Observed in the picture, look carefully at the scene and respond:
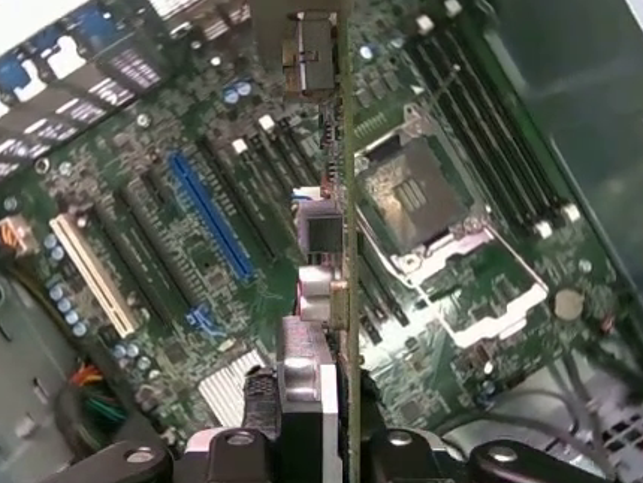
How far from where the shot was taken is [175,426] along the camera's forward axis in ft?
1.246

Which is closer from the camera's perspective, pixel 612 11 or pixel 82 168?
pixel 612 11

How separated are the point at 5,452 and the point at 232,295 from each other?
15.6 centimetres

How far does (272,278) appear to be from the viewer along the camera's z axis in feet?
1.235

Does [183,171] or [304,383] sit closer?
[304,383]

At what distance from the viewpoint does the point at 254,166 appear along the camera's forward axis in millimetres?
368

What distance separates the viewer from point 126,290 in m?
0.370

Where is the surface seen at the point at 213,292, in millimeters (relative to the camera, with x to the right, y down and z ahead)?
(-69, 32, 374)

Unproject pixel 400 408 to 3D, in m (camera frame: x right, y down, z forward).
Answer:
(0.050, 0.108, 0.390)

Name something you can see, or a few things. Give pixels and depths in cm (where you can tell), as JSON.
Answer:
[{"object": "gpu", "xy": [343, 225]}, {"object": "bare processor socket", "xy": [410, 193], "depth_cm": 37.8}, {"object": "motherboard", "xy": [432, 284], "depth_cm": 38.4}]

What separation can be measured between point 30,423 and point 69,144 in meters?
0.170

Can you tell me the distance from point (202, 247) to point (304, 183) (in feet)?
0.250

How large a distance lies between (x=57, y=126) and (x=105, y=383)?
155 millimetres

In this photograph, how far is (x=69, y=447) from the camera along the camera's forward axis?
0.309 m

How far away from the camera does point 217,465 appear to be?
0.319 ft

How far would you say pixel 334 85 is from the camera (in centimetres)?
12.3

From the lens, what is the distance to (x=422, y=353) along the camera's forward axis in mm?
389

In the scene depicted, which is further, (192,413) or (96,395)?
(192,413)
